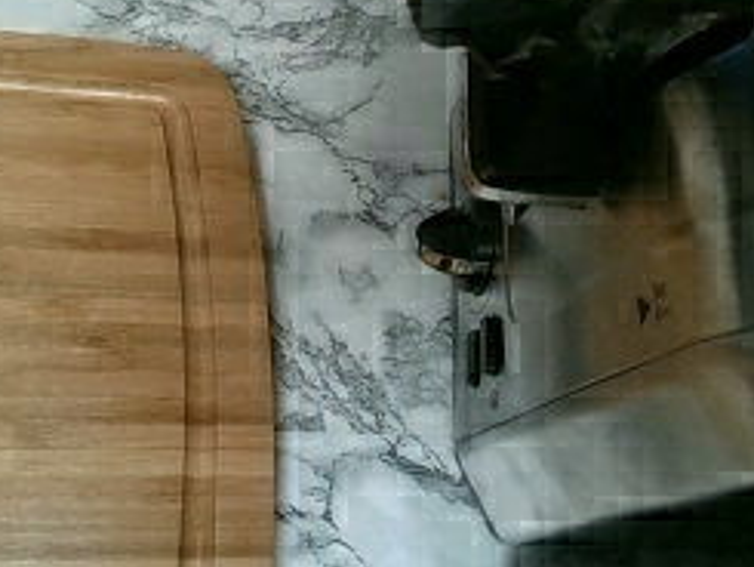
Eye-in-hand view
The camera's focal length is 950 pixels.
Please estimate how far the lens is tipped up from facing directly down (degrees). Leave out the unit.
21
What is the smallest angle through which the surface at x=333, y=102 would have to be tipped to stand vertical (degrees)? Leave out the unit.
90
